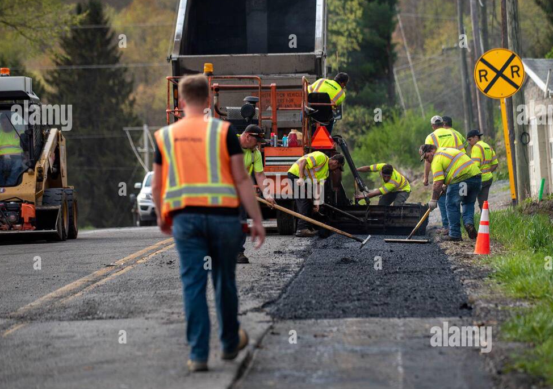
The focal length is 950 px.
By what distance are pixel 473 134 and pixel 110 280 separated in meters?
8.22

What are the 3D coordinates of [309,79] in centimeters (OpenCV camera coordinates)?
(57, -194, 1617)

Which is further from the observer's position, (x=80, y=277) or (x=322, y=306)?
(x=80, y=277)

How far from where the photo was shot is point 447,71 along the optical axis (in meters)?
67.7

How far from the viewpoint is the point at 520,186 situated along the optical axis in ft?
61.0

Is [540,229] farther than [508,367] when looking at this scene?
Yes

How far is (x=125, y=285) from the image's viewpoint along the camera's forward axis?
31.8 ft

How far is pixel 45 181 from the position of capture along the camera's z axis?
17291mm

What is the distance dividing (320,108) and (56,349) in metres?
9.68

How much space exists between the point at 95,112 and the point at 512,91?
4558cm

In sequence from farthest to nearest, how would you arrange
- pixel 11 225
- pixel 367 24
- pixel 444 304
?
1. pixel 367 24
2. pixel 11 225
3. pixel 444 304

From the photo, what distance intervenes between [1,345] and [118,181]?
52220mm

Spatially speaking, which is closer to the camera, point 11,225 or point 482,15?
point 11,225

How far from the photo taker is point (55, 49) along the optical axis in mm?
59226

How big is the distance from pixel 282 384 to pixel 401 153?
31783 millimetres

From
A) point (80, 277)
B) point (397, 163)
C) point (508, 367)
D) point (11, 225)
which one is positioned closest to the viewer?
point (508, 367)

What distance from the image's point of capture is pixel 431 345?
20.9 feet

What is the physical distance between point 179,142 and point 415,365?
2.00 meters

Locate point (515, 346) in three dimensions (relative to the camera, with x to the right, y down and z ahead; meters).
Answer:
(1.58, 1.00, 6.22)

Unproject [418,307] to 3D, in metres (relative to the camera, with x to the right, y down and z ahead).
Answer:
(1.18, 0.94, 7.82)

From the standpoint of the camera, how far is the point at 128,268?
11384 millimetres

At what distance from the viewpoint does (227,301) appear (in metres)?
5.90

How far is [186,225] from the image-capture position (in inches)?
228
